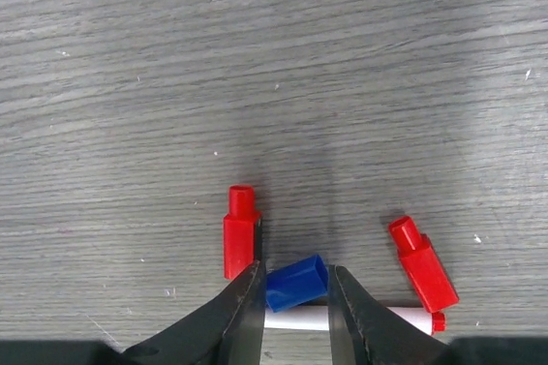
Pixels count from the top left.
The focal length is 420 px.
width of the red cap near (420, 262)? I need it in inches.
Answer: 0.4 inches.
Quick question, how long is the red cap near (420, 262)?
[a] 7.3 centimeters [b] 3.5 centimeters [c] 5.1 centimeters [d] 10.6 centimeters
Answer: [b]
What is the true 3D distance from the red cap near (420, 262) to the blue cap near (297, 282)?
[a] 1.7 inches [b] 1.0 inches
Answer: [a]
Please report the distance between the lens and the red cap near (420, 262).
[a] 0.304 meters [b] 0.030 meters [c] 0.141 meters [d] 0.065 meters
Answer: [c]
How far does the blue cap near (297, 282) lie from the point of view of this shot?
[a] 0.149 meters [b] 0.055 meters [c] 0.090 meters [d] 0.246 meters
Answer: [a]
